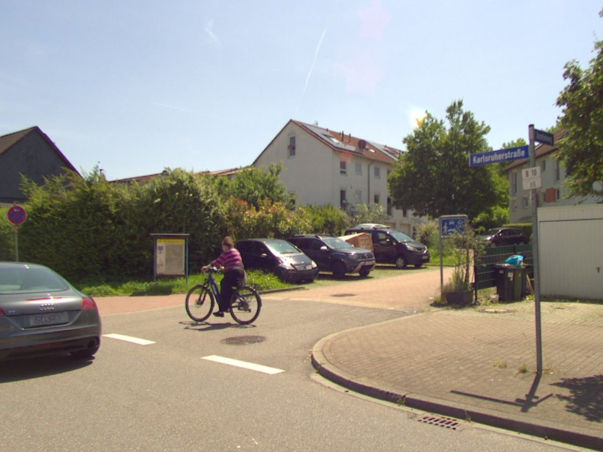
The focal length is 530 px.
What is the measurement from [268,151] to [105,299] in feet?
160

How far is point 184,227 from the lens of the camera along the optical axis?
19.3m

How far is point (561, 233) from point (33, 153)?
3272cm

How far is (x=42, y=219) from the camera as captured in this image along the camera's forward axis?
18284mm

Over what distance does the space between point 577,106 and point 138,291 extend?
1341 centimetres

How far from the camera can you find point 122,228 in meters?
18.3

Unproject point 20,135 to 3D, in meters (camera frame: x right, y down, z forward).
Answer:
(-18.57, -5.81, 36.01)

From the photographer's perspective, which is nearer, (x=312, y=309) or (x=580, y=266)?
(x=312, y=309)

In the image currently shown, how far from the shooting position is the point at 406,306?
1210cm

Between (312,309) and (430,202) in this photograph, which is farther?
(430,202)

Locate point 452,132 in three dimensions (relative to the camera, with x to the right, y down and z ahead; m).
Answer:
(12.44, -7.42, 42.96)

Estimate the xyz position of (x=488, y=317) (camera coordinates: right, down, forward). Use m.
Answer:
(3.66, 1.73, 10.12)

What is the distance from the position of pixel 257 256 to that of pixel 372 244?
46.3 feet

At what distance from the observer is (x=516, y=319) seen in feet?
31.6

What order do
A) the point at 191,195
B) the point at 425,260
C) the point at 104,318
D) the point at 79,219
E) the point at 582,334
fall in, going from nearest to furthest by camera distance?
1. the point at 104,318
2. the point at 582,334
3. the point at 79,219
4. the point at 191,195
5. the point at 425,260

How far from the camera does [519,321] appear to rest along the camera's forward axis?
31.1 feet

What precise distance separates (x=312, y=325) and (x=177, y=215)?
10325 mm

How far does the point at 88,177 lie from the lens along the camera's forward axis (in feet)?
58.8

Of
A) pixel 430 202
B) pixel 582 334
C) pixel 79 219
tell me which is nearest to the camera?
pixel 582 334

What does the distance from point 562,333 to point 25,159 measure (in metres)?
34.9

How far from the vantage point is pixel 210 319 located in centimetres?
1071

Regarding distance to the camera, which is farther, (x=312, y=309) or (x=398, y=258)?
(x=398, y=258)

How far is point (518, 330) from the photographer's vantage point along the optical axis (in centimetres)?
858
